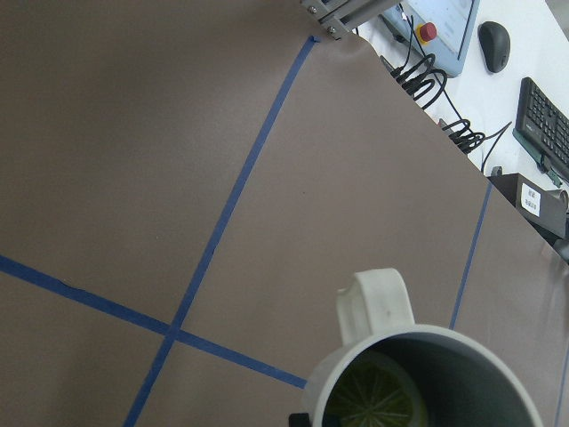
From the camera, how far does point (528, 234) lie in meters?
0.752

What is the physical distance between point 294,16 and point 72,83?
0.826 ft

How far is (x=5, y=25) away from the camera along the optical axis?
0.305 m

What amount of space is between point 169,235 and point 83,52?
165 millimetres

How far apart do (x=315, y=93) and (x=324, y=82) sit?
0.023 metres

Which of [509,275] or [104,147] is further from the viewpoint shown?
[509,275]

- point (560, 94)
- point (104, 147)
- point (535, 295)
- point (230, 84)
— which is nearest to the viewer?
point (104, 147)

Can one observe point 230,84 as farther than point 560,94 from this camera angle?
No

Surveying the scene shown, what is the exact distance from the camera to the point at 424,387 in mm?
204

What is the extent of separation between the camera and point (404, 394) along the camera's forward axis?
0.674ft

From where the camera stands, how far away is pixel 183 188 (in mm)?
379

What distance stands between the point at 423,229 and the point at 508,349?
30.1cm

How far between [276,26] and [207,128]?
0.482ft

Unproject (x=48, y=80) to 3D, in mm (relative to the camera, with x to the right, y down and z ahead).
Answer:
(-184, -105, 320)

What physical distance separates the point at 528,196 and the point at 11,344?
2.895 feet

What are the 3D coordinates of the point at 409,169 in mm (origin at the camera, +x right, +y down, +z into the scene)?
(170, -64, 565)

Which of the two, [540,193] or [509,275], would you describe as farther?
[540,193]

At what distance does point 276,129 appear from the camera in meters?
0.442

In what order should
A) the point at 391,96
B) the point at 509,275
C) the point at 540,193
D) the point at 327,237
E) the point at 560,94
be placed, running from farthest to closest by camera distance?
the point at 560,94 > the point at 540,193 > the point at 509,275 > the point at 391,96 > the point at 327,237

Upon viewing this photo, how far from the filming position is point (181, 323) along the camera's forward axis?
0.372 m

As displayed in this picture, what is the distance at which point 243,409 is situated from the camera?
1.324ft

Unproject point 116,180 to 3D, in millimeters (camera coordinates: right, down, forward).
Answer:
(-141, -30, 346)

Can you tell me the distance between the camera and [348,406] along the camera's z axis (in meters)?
0.199
